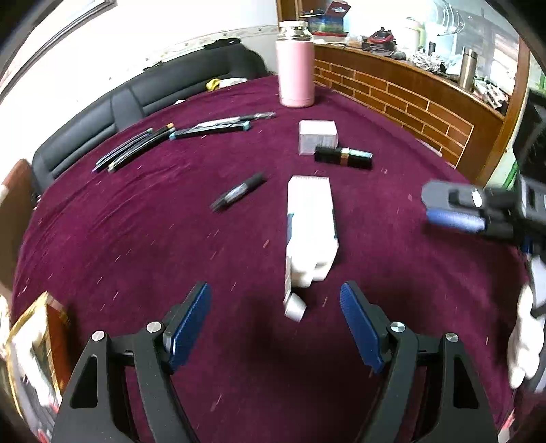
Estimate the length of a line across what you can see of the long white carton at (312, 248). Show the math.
Physical span ≈ 3.7 cm
Opposite edges: (286, 247), (337, 249)
Span in the image = √((337 - 286)² + (249 - 247)²) = 51 px
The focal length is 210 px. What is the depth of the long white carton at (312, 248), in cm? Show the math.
Depth = focal length · physical span / span in the image = 210 · 3.7 / 51 = 15.2 cm
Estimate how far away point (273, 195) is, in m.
0.223
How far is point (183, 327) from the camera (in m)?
0.073
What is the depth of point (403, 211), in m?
0.198
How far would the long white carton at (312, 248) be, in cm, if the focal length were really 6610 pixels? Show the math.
Depth = focal length · physical span / span in the image = 6610 · 3.7 / 51 = 479.5 cm
